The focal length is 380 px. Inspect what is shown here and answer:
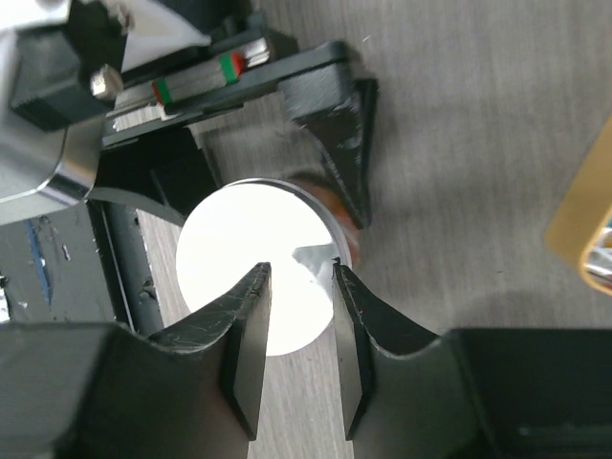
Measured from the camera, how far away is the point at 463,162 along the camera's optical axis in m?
0.200

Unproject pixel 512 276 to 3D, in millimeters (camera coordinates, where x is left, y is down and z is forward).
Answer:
(-112, 26, 204)

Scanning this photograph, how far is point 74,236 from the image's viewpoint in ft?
0.927

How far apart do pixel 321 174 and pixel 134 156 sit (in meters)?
0.102

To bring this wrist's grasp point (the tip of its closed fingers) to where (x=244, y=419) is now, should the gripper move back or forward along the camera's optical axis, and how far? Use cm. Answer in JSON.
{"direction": "back", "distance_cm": 5.9}

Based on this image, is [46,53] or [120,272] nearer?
[46,53]

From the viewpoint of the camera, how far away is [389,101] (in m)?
0.205

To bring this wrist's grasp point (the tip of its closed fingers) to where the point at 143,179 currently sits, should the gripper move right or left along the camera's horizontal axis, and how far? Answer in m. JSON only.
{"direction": "left", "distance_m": 0.074}

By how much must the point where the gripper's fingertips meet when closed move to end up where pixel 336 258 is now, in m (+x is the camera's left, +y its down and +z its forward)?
(-0.015, -0.005, 0.012)

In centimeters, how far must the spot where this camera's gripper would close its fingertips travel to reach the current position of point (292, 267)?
1.8

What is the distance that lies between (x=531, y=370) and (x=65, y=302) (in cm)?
34.2

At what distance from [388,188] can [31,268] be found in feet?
0.938

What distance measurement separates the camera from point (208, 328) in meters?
0.082

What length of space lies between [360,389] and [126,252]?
271 mm

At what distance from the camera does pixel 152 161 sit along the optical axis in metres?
0.184

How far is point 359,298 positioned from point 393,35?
158 millimetres

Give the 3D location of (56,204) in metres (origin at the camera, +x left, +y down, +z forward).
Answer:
(0.056, -0.006, 0.082)

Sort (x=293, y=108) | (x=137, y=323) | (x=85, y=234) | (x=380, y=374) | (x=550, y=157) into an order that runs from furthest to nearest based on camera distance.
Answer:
(x=137, y=323)
(x=85, y=234)
(x=550, y=157)
(x=293, y=108)
(x=380, y=374)

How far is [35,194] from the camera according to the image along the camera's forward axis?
77 mm

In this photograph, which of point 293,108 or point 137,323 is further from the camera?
point 137,323

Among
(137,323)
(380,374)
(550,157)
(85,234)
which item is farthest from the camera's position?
(137,323)

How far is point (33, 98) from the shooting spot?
0.211 ft

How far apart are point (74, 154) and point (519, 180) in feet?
0.652

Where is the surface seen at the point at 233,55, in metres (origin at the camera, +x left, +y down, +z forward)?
(0.021, -0.050, 0.107)

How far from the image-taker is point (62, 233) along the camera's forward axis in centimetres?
28.4

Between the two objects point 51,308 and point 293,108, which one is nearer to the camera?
point 293,108

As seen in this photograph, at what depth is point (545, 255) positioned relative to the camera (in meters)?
0.198
